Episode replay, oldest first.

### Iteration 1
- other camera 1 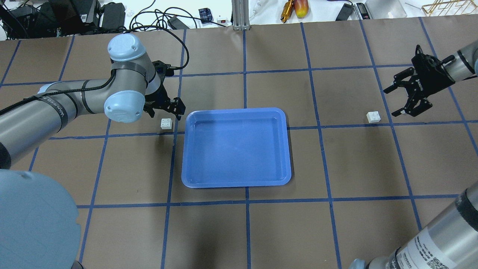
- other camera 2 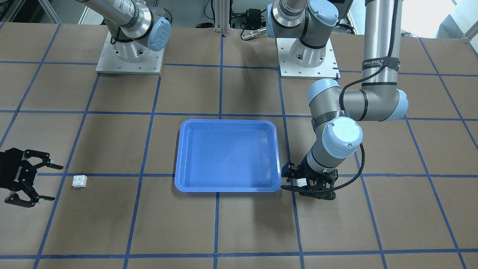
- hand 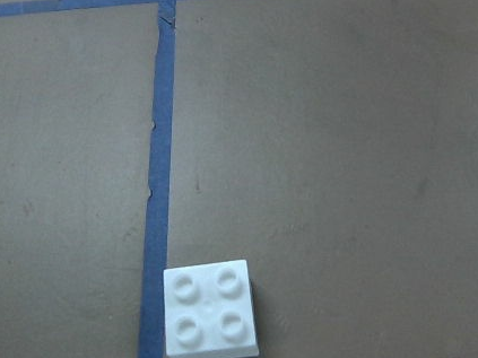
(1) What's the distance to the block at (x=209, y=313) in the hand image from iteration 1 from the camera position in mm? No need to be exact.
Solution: 188 millimeters.
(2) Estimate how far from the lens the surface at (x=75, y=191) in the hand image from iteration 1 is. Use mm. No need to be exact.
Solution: 240 millimeters.

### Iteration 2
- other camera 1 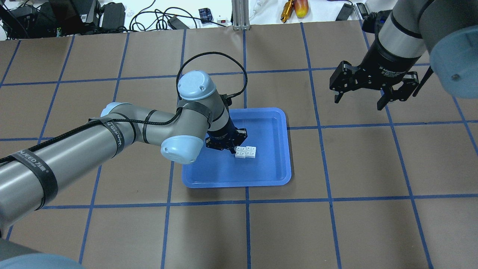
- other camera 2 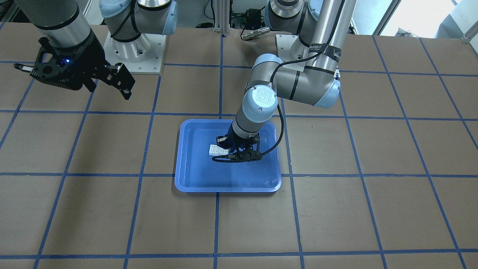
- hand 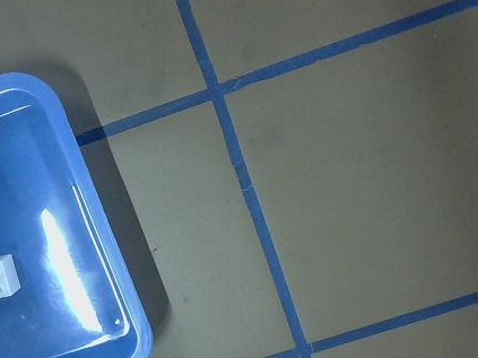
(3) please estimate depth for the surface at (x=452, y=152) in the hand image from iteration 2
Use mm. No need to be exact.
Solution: 435 millimeters.
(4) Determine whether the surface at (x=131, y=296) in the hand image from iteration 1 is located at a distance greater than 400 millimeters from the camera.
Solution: Nope.
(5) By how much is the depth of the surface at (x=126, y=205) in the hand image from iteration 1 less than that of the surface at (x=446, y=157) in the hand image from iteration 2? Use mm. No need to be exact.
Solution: 202 millimeters.
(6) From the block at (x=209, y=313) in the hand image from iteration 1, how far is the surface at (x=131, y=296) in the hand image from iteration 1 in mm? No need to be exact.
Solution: 42 millimeters.
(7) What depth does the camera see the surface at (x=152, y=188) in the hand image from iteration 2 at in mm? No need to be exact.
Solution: 445 millimeters.
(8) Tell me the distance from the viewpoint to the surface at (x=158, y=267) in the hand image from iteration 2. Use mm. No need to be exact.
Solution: 456 millimeters.
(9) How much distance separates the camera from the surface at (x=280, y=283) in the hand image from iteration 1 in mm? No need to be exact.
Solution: 211 millimeters.
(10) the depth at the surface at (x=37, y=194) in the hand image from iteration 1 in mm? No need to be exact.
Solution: 241 millimeters.
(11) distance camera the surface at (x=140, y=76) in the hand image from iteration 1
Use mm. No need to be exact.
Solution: 268 millimeters.
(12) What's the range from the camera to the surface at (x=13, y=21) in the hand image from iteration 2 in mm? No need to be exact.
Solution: 425 millimeters.
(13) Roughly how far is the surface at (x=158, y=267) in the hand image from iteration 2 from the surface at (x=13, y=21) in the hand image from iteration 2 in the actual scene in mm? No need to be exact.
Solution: 236 millimeters.
